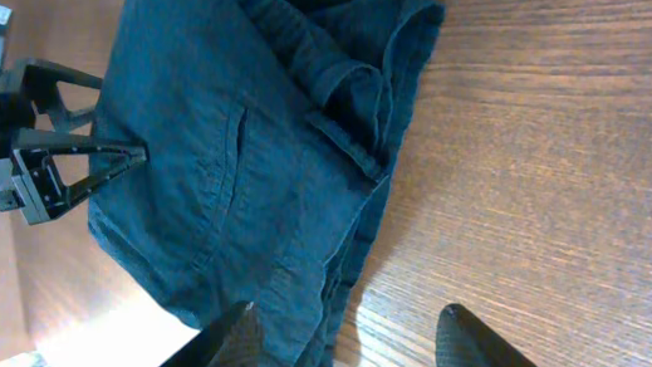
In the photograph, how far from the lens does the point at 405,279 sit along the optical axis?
0.785 feet

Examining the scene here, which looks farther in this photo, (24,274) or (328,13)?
(24,274)

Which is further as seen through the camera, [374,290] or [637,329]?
[374,290]

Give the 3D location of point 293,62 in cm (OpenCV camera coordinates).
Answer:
(-2.0, -7.4, 24.9)

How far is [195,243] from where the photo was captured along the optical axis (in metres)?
0.321

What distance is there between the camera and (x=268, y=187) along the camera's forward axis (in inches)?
10.87

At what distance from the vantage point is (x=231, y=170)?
288 millimetres

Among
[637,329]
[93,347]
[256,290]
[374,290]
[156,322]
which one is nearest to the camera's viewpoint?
[637,329]

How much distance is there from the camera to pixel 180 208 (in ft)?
1.049

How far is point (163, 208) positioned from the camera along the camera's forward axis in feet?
1.066

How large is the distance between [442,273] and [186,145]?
20.3 centimetres

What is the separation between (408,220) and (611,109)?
0.370 ft

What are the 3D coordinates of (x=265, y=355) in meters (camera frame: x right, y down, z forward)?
(-0.044, 0.127, 0.306)

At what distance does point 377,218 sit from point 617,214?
0.389 ft

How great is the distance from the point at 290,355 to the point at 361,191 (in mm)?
143

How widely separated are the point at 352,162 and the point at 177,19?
0.160 metres

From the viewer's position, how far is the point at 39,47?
622 mm

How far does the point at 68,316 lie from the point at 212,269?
0.529m

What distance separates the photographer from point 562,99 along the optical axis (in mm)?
171

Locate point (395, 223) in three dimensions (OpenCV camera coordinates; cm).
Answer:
(4.1, 2.3, 23.9)

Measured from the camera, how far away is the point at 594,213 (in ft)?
0.552

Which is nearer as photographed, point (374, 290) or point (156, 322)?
point (374, 290)

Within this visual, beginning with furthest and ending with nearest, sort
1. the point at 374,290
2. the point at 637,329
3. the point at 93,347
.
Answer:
the point at 93,347 > the point at 374,290 > the point at 637,329
